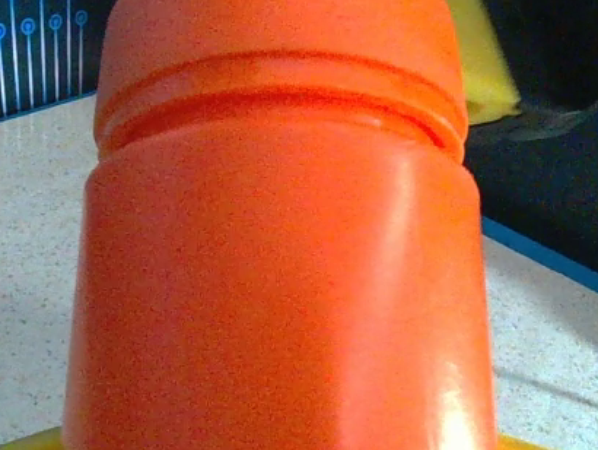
Operator: I want to know how far the bottle at pixel (279, 291) is from the camera.
Robot: 6.0 cm.
Operator: Find which of the point at (95, 50) and the point at (184, 252) lies farther from the camera.
Robot: The point at (95, 50) lies farther out.
Operator: How far away does the point at (502, 298) sit from the point where this was shot?
Robot: Estimated at 55.6 cm.
Operator: At what distance from the camera does the point at (566, 349) appear?
Robot: Estimated at 51.8 cm.
Operator: What's the camera's distance to the point at (324, 443)?
Robot: Close to 5.6 cm.
Operator: For the point at (377, 8) and the point at (80, 34), which is farther from the camera?
Robot: The point at (80, 34) is farther.
Operator: From the bottle at pixel (279, 291), how far is the point at (502, 298)?
Robot: I get 53.9 cm.
Operator: distance the point at (324, 443) and the point at (95, 50)
Robot: About 73.4 cm.
